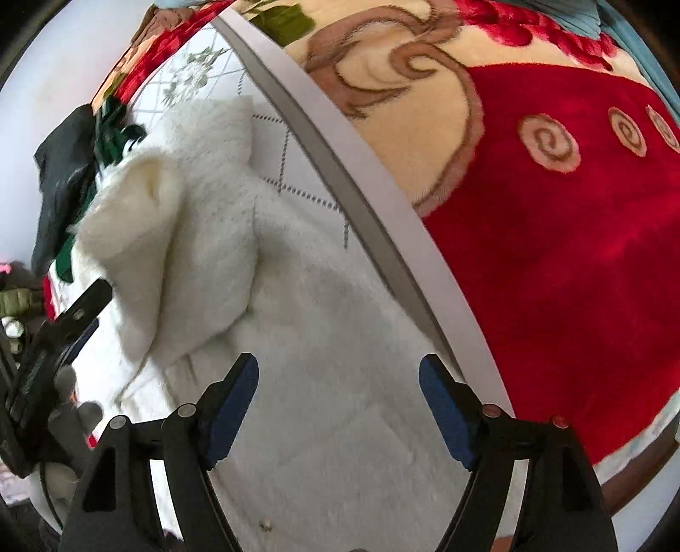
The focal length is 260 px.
<question>What is the distance between the camera and the point at (175, 440)?
a. 8.2 centimeters
b. 12.0 centimeters
c. 5.5 centimeters</question>
<answer>c</answer>
<question>So how far away from us is the point at (229, 432) in this picture?
a. 7.5 centimeters
b. 28.3 centimeters
c. 14.6 centimeters</question>
<answer>a</answer>
<question>Does the gap between the lens and the point at (231, 392) exceed 20 centimeters?
a. No
b. Yes</question>
<answer>a</answer>
<question>Looking at this photo, what's the depth of the point at (132, 428)?
a. 6.1 centimeters
b. 3.6 centimeters</question>
<answer>a</answer>
<question>how far away is the point at (174, 459) from the camera in this shot
a. 8.0 centimeters
b. 4.8 centimeters</question>
<answer>b</answer>
<question>I want to know how far the point at (490, 453) is from the camera.
a. 5.1 centimeters
b. 3.3 centimeters</question>
<answer>a</answer>
<question>What's the range from the camera to the point at (131, 430)?
a. 25.1 centimeters
b. 5.9 centimeters
c. 51.7 centimeters
d. 12.2 centimeters</question>
<answer>b</answer>
